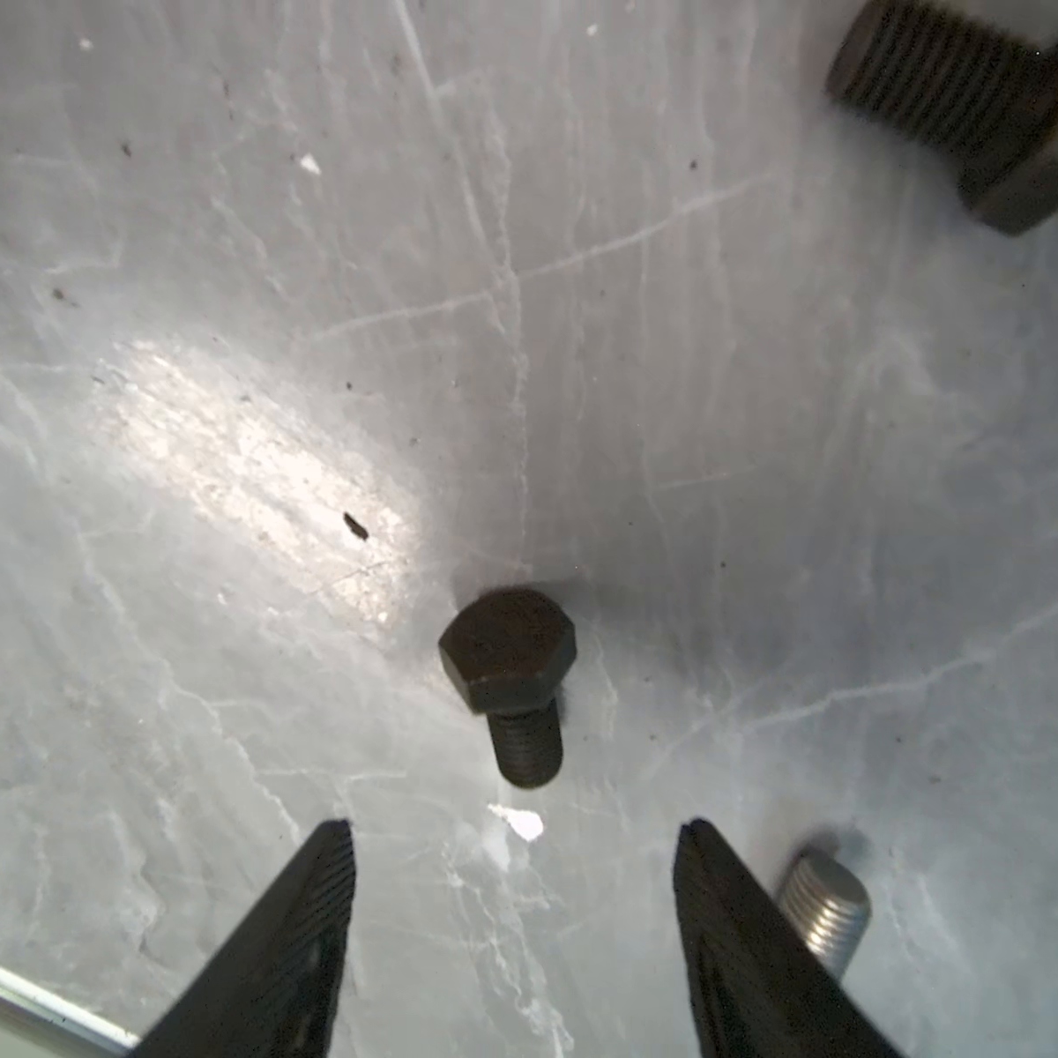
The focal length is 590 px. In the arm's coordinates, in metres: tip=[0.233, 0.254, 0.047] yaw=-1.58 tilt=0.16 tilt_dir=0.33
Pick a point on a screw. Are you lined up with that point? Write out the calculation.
Screw: pixel (823, 901)
Where the gripper would land: (512, 766)
Offset right in the picture ≈ 0.064 m
Offset up in the picture ≈ -0.032 m
Picture right, in the arm's axes = (cos(yaw), sin(yaw)) = (cos(-1.58), sin(-1.58)) = (-0.009, -1.000)
Picture up, in the arm's axes = (-sin(yaw), cos(yaw)) = (1.000, -0.009)
Move = offset right · picture right + offset up · picture up = 0.064 · (-0.009, -1.000) + (-0.032) · (1.000, -0.009) = (-0.033, -0.064) m
Target = tip + move = (0.233, 0.254) + (-0.033, -0.064) = (0.200, 0.190) m
Distance to move = √((-0.033)² + (-0.064)²) = 0.072 m
Lined up (within 0.02 m)? 0.072 ≥ 0.02, so no
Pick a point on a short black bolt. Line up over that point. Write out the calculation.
Short black bolt: pixel (506, 644)
Where the gripper would land: (512, 766)
Offset right in the picture ≈ -0.001 m
Offset up in the picture ≈ 0.026 m
Picture right, in the arm's axes = (cos(yaw), sin(yaw)) = (cos(-1.58), sin(-1.58)) = (-0.009, -1.000)
Picture up, in the arm's axes = (-sin(yaw), cos(yaw)) = (1.000, -0.009)
Move = offset right · picture right + offset up · picture up = -0.001 · (-0.009, -1.000) + 0.026 · (1.000, -0.009) = (0.026, 0.001) m
Target = tip + move = (0.233, 0.254) + (0.026, 0.001) = (0.259, 0.255) m
Distance to move = √(0.026² + 0.001²) = 0.026 m
Already lined up (within 0.02 m)? 0.026 ≥ 0.02, so no
